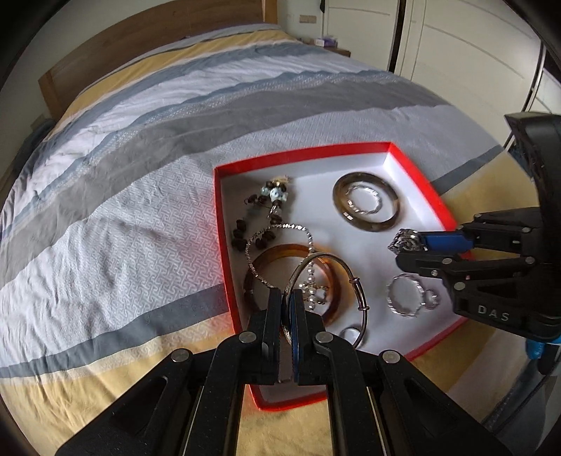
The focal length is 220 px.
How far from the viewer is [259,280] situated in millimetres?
164

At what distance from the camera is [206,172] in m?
0.232

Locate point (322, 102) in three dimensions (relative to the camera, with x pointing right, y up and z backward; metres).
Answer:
(0.065, 0.240, -0.324)

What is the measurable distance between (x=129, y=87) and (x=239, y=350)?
1.102 m

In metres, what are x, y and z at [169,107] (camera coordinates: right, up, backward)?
(-0.251, 0.284, -0.355)

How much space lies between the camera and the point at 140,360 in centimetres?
12.7

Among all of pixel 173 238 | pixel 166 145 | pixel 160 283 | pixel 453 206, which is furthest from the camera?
pixel 166 145

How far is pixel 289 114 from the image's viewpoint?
0.298 meters

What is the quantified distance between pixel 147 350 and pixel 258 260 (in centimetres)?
12.4

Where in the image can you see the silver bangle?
(354, 280)

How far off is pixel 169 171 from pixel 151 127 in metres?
0.174

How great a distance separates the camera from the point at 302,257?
181 millimetres

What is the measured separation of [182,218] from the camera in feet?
0.654

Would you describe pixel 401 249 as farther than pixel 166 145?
No

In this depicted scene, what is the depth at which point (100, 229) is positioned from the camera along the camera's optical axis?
0.637 feet

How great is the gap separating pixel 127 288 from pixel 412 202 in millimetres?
308

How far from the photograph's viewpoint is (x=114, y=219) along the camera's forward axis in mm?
200

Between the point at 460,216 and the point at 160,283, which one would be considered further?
the point at 460,216
